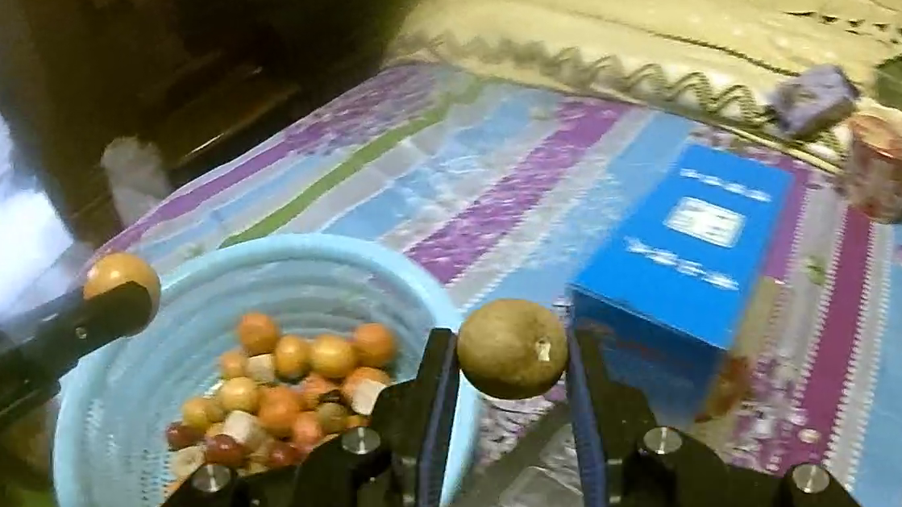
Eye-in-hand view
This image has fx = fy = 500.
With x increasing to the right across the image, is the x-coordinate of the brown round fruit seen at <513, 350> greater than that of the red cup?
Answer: no
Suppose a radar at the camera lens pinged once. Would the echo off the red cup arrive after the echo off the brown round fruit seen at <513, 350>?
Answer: yes
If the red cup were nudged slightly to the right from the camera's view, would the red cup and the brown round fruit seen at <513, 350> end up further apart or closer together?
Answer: further apart
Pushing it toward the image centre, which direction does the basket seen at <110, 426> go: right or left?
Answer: right
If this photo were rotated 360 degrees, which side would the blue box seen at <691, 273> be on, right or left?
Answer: right
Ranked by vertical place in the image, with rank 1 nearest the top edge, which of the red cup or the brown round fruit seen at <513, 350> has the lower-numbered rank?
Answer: the red cup
